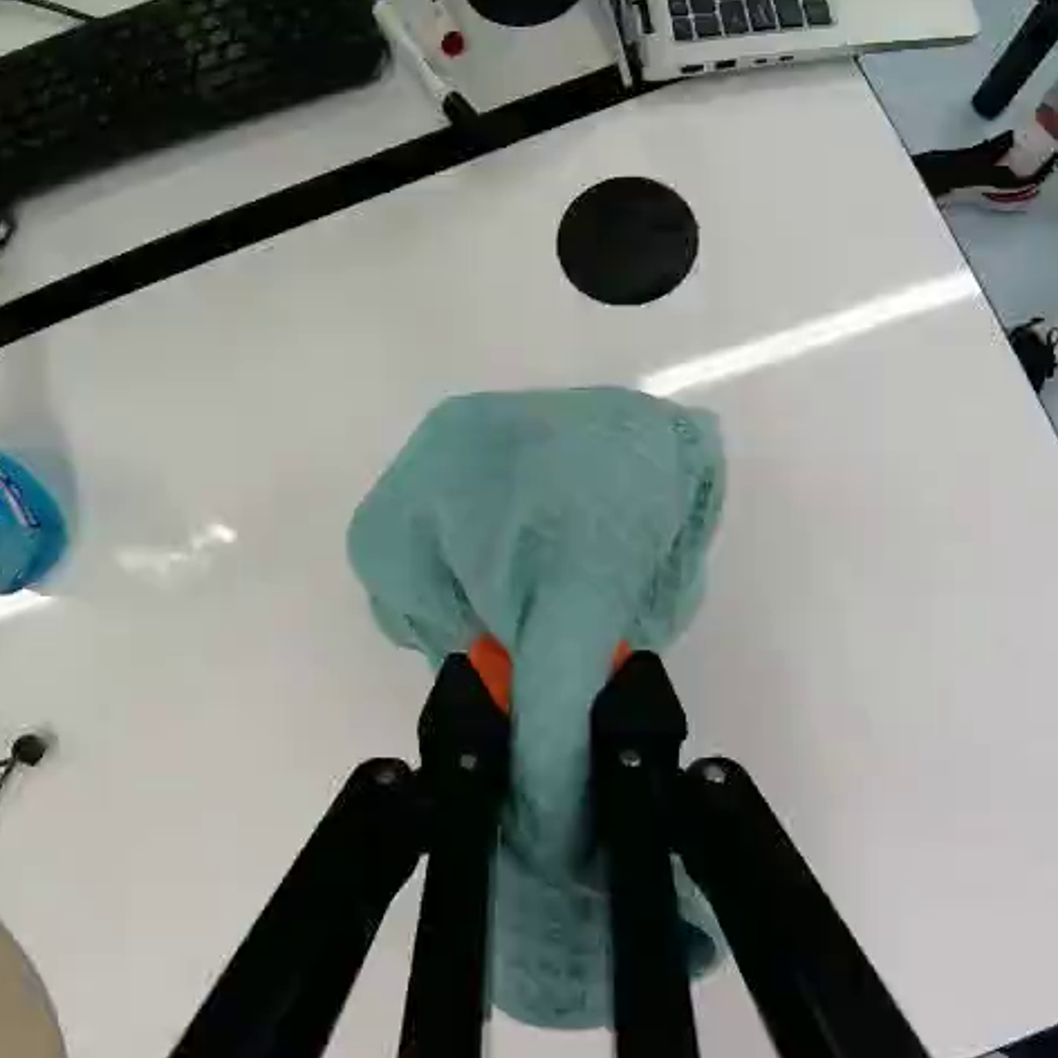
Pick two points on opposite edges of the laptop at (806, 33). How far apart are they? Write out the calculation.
True size ≈ 22.9 cm
Edge pixels: (624, 33), (976, 33)
Apparent size = 976 - 624 = 352 px
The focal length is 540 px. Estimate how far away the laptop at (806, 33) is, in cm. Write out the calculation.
Depth = focal length · true size / apparent size = 540 · 22.9 / 352 = 35.1 cm
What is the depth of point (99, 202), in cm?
37.3
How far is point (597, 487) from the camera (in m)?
0.13
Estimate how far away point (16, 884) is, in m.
0.32
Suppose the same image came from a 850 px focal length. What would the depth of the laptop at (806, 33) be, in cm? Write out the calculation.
Depth = focal length · true size / apparent size = 850 · 22.9 / 352 = 55.3 cm
